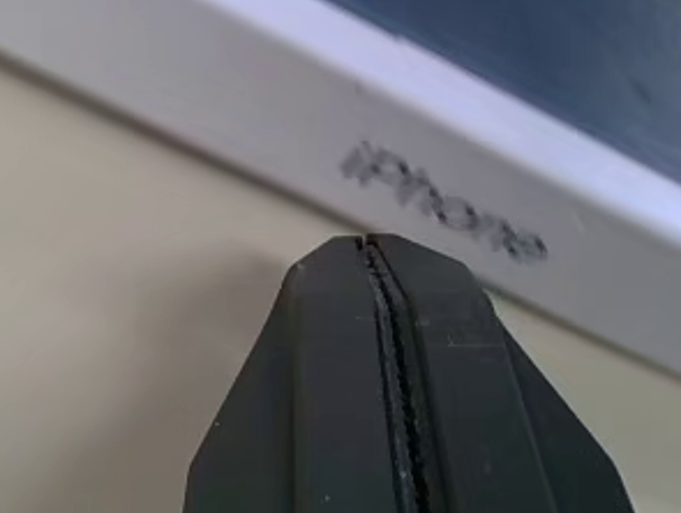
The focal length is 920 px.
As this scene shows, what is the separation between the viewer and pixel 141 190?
10.3cm

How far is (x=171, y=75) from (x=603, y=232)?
5.1 cm

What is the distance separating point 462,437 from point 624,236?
1.91 inches

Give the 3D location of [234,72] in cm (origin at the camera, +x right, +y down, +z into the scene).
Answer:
(-1.1, -1.9, 9.6)

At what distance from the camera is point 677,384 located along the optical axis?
126mm

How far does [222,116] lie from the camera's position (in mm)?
101

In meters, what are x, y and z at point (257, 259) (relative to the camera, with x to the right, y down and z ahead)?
(-0.010, 0.000, 0.105)

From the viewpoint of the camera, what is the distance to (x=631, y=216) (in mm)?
102

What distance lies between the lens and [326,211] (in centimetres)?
11.0

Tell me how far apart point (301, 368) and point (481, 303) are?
0.057 ft

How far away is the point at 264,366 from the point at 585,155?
0.048 metres

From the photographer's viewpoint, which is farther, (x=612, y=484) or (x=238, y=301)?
(x=238, y=301)

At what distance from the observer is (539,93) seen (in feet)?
0.341

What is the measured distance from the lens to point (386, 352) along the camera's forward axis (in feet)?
0.233

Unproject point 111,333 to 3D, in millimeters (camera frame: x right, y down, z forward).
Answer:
(-24, 8, 95)

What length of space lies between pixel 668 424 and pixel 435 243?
0.040 metres

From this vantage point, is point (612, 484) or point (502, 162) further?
point (502, 162)

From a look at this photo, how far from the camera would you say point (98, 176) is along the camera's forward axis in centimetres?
10.2

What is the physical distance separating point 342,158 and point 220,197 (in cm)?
1.6

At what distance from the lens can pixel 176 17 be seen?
9.1 centimetres
